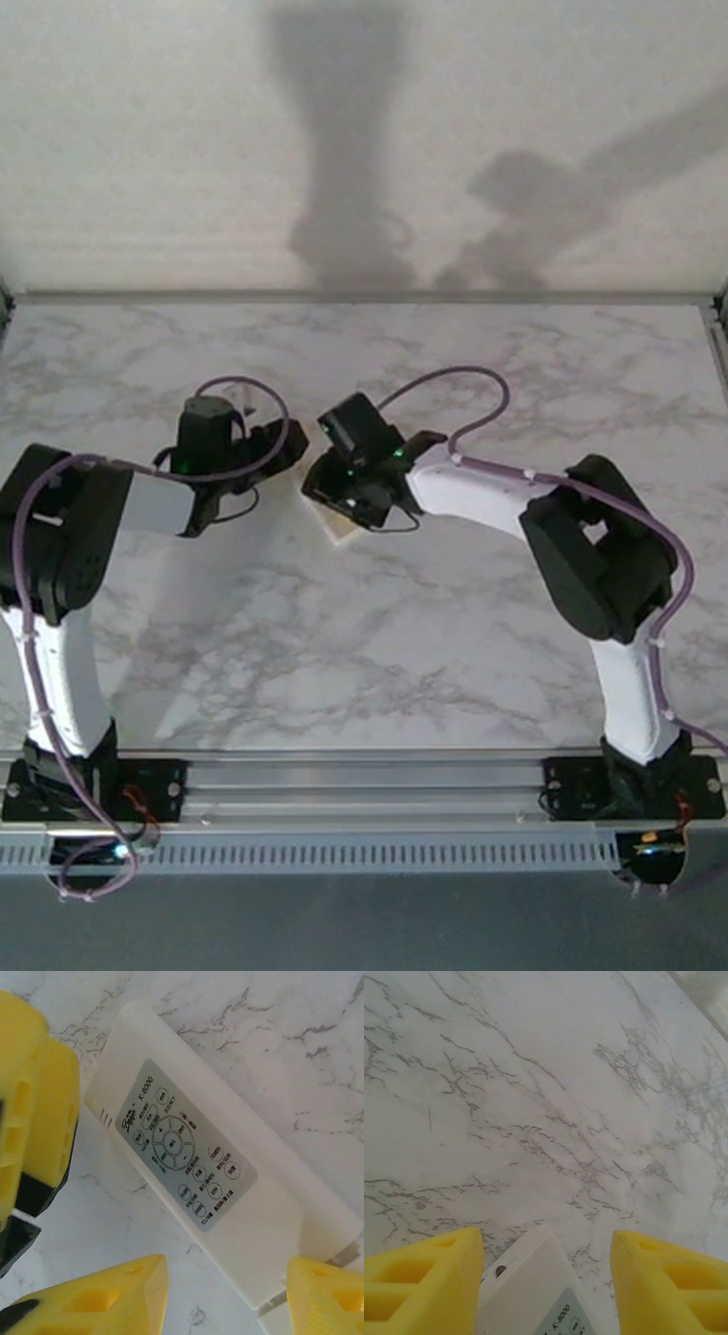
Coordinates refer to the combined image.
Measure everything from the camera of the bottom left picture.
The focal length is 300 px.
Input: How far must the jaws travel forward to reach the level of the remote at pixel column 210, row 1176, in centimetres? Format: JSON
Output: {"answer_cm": 2.3}
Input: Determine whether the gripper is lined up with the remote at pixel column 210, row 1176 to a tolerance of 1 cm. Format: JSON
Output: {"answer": false}
